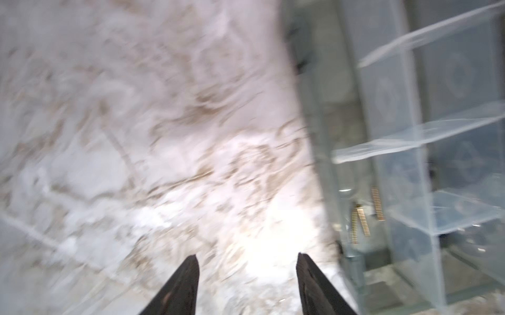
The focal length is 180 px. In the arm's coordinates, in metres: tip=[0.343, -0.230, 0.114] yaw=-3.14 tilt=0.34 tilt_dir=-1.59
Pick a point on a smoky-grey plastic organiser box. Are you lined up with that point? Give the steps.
Smoky-grey plastic organiser box: at (405, 130)
Where the gripper would land: (246, 201)
Error right in the image ≈ 0.128 m
Error up in the image ≈ 0.072 m
Image right, in the arm's axes = (cos(yaw), sin(yaw)) = (cos(-3.14), sin(-3.14)) = (-1.000, -0.002)
Image up, in the arm's axes = (-sin(yaw), cos(yaw)) = (0.002, -1.000)
Move = error right * image right + error up * image up = 0.128 * (-1.000, -0.002) + 0.072 * (0.002, -1.000) = (-0.128, -0.072) m
Target = tip + move = (0.343, -0.230) + (-0.128, -0.072) = (0.215, -0.302) m
Length of the move = sqrt((-0.128)^2 + (-0.072)^2) = 0.147 m
Lined up (within 0.02 m)? 0.147 >= 0.02, so no
